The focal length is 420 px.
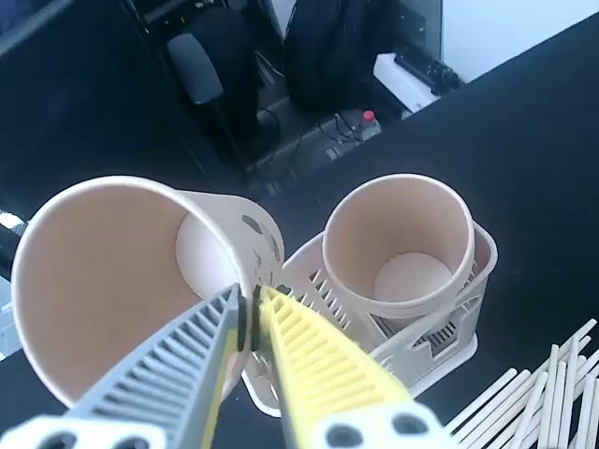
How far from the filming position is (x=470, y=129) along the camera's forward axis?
0.467 metres

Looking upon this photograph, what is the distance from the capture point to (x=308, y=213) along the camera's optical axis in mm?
481

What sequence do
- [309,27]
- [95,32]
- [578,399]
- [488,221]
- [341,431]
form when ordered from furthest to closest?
[309,27] → [95,32] → [488,221] → [578,399] → [341,431]

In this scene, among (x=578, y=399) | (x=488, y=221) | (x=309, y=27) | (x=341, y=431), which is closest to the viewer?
(x=341, y=431)

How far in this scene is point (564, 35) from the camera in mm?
494

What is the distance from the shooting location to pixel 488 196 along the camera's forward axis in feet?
1.367

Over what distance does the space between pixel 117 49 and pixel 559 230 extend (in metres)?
0.665

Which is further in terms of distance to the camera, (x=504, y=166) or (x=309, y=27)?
(x=309, y=27)

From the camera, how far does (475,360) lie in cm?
34.5

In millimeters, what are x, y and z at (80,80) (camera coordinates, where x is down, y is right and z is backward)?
(-219, -330, -679)

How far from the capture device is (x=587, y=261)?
1.164 feet

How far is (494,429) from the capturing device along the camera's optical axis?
1.016ft

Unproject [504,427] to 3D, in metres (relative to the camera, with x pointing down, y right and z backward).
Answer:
(0.154, 0.158, -0.313)

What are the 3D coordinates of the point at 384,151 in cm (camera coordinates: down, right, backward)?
(-7.8, 11.0, -49.2)

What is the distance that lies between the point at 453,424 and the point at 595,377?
0.106 meters

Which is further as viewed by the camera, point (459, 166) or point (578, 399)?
point (459, 166)

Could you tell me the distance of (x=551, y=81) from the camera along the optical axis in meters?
0.465

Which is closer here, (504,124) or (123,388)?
(123,388)

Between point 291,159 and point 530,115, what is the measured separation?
90.4 cm

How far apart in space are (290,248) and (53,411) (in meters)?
0.311

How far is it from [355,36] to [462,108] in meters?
0.735

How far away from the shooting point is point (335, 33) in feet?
3.770
